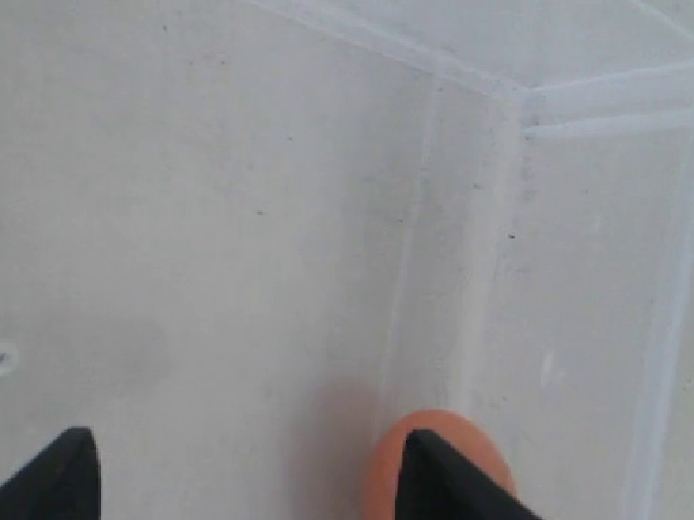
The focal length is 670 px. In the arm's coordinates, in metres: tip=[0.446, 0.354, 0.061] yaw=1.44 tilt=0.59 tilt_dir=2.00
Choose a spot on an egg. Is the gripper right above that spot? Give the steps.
Egg: pixel (463, 435)
Going straight down, the gripper lands at: (138, 409)
Gap right in the image ≈ 0.080 m
Gap up in the image ≈ -0.008 m
Image right, in the arm's axes = (cos(yaw), sin(yaw)) = (cos(1.44), sin(1.44)) = (0.130, 0.991)
Image up, in the arm's axes = (-sin(yaw), cos(yaw)) = (-0.991, 0.130)
Move = gap right × image right + gap up × image up = 0.080 × (0.130, 0.991) + (-0.008) × (-0.991, 0.130) = (0.018, 0.078) m
New position = tip + move = (0.446, 0.354) + (0.018, 0.078) = (0.464, 0.432) m
Length of the move = √(0.018² + 0.078²) = 0.080 m
Lined up (within 0.02 m)? 0.080 ≥ 0.02, so no
